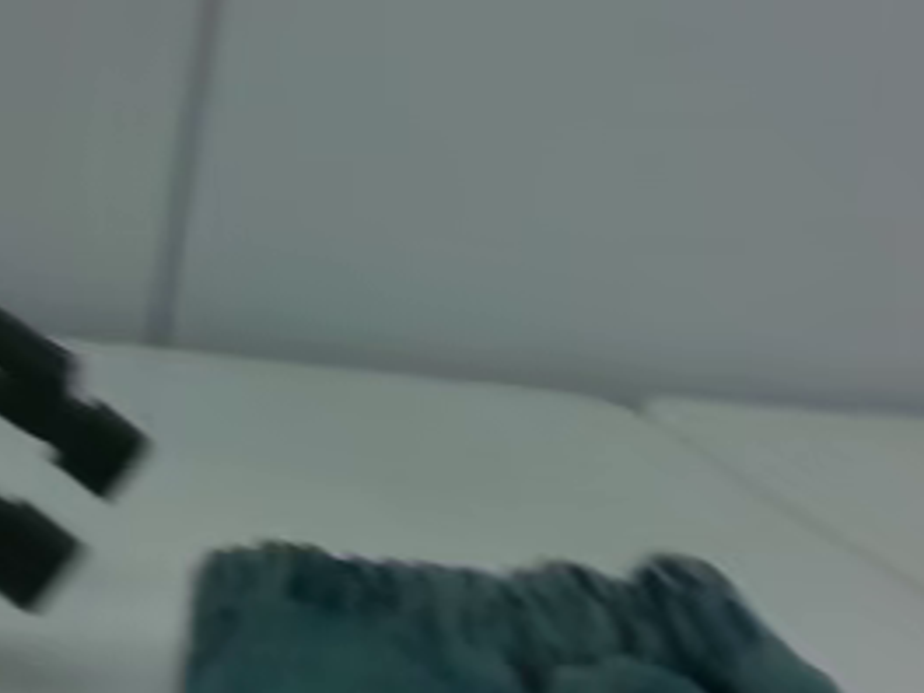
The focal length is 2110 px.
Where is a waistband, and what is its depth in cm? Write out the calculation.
Pixel: (467, 600)
Endpoints: (194, 601), (747, 606)
Size in the image = √((747 − 194)² + (606 − 601)²) = 553 px
Physical size ≈ 12.1 cm
Distance from the camera = focal length × physical size ÷ size in the image = 2110 × 12.1 ÷ 553 = 46.2 cm
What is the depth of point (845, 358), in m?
0.910
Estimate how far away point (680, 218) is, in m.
0.866
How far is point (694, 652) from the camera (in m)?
0.454
